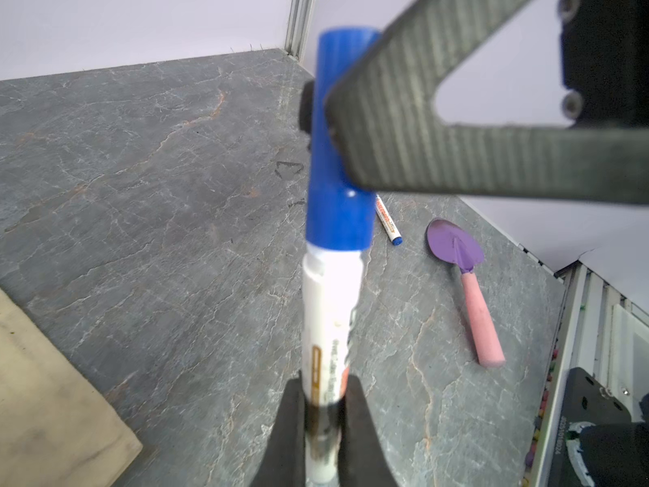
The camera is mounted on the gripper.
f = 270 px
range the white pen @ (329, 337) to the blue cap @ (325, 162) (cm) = 4
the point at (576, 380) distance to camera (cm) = 34
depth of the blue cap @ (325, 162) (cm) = 5
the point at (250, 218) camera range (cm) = 33
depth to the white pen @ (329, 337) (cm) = 7
